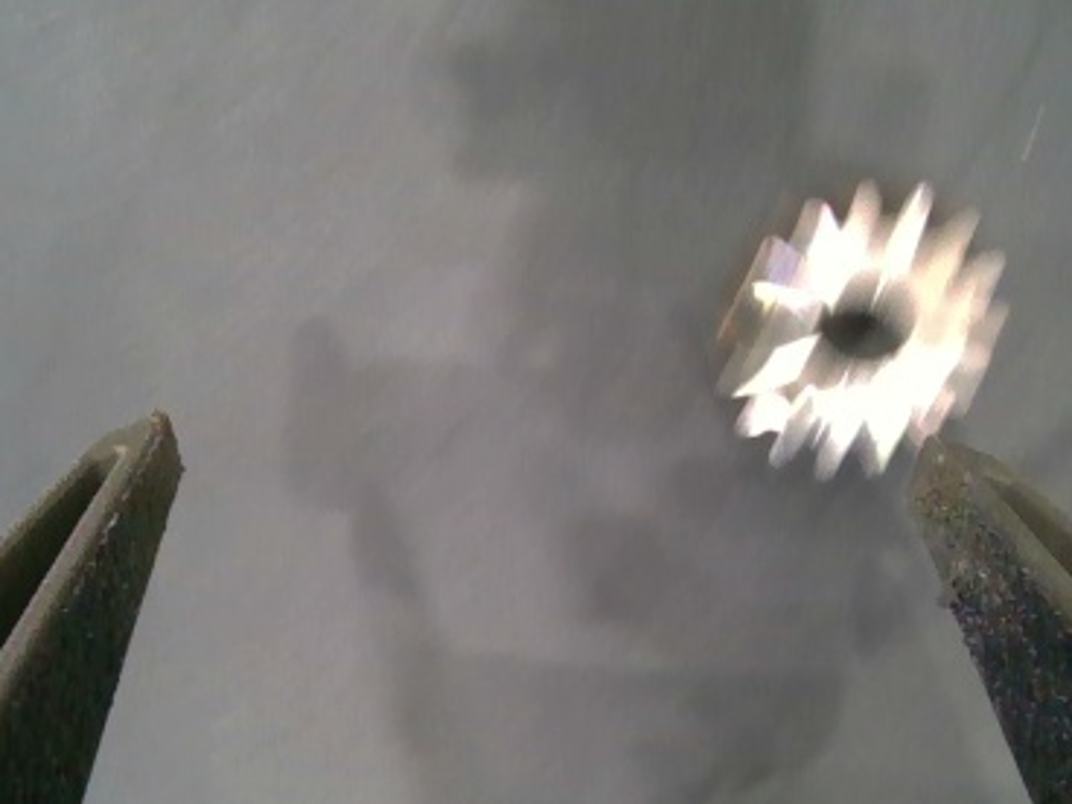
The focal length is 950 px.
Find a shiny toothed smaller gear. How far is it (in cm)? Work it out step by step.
Location: (863, 316)
Edges: (803, 449), (931, 193)
Size in pixels = sqrt((931 - 803)**2 + (449 - 193)**2) = 286 px
True size ~ 5.1 cm
Distance = focal length * true size / size in pixels = 950 * 5.1 / 286 = 16.9 cm
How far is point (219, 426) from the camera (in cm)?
20.4
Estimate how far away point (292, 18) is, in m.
0.170
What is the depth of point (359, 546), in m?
0.211
